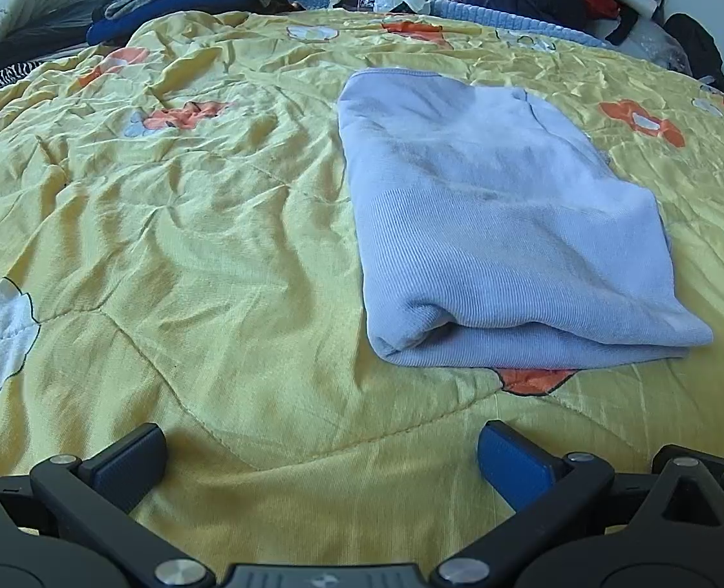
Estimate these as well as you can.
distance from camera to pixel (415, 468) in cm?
Roughly 14.2 cm.

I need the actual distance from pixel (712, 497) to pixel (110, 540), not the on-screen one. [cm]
Roughly 11.1 cm.

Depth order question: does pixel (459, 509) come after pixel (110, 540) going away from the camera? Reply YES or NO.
YES.

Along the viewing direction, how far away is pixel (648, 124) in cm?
Roughly 40.2 cm.

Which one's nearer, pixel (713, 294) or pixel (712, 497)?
Pixel (712, 497).

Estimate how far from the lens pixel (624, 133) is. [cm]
Roughly 36.6 cm.

